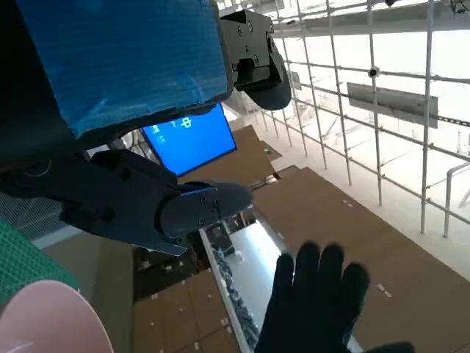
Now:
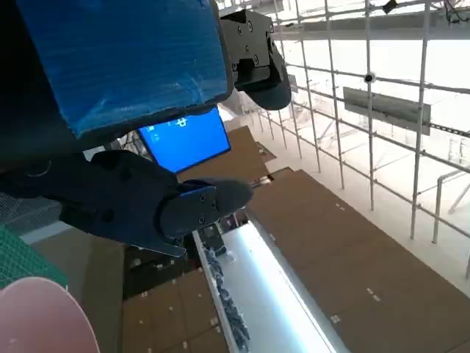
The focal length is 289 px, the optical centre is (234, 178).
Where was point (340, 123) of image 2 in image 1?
[345, 119]
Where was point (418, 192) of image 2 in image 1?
[427, 186]
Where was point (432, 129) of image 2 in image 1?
[439, 121]
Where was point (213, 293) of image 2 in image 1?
[222, 293]
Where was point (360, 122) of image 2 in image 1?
[365, 117]
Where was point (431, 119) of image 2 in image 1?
[438, 112]
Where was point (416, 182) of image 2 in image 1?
[424, 176]
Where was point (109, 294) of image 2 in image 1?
[120, 297]
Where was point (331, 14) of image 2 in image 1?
[332, 9]
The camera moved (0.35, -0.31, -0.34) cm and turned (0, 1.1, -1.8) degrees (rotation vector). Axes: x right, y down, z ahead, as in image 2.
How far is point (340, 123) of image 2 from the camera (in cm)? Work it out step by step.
In image 1: (345, 119)
Lens distortion: small
Corrected for the turn = (345, 119) rotated by (0, -1.1, 1.8) degrees = (340, 123)
Shift in x = 340 − 340 = 0 px, too small to triangulate
Estimated depth ≈ 378.9 cm
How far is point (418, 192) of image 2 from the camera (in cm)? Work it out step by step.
In image 1: (427, 186)
Lens distortion: small
Corrected for the turn = (427, 186) rotated by (0, -1.1, 1.8) degrees = (419, 192)
Shift in x = 419 − 418 = 1 px, too small to triangulate
Estimated depth ≈ 296.6 cm
